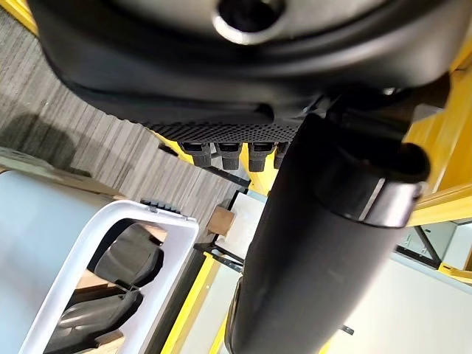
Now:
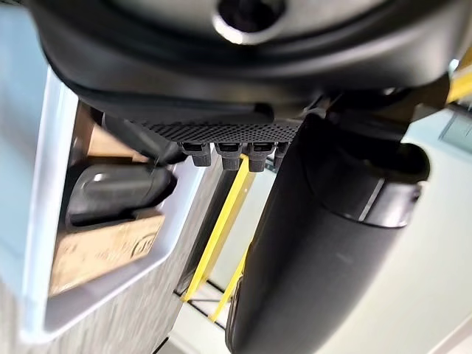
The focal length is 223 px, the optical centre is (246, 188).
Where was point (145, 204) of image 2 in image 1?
[108, 327]
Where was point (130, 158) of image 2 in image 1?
[106, 285]
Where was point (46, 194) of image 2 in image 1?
[33, 336]
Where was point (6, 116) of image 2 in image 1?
[4, 256]
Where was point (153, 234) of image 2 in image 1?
out of view
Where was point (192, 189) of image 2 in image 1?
[156, 305]
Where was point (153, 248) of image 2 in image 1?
out of view
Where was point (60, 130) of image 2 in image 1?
[63, 281]
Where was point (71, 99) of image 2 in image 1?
[79, 256]
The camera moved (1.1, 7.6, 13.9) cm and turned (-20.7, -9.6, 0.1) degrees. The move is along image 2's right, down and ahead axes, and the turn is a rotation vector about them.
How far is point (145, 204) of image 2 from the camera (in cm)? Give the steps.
Match in image 1: (108, 327)
Lens distortion: small
Without the rotation = (108, 327) rotated by (20.7, 9.6, -0.1) degrees = (169, 226)
Disparity in x = 169 - 145 = 24 px
Pixels from centre = 169 - 246 = -77 px
Depth = (focal length * move right - pixels from centre * move ahead) / disparity = (223 * 1.1 - (-77) * 13.9) / 24 = (245.3 - (-1070.3)) / 24 = 1315.6 / 24 = 54.8 cm
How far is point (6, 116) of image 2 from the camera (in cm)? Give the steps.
Match in image 1: (4, 256)
Lens distortion: too large to triangulate
Depth: about 34.2 cm
